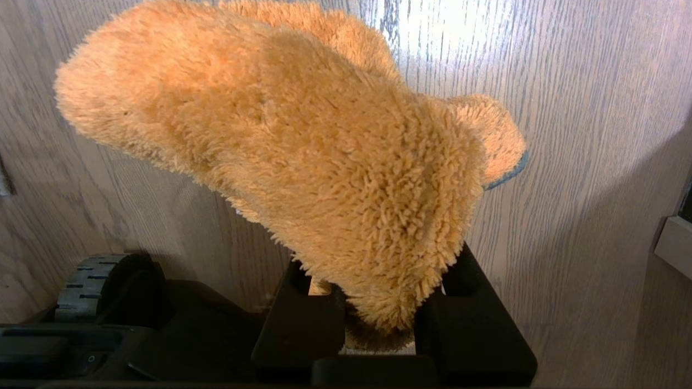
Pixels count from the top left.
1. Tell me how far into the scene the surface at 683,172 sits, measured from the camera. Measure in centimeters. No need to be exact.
46 cm
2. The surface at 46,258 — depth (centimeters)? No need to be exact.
53 cm
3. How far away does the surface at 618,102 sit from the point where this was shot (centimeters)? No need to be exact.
43 cm
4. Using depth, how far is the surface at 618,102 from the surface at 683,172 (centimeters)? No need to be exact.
14 cm
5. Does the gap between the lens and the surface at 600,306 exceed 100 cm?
no
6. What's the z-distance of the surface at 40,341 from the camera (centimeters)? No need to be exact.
34 cm
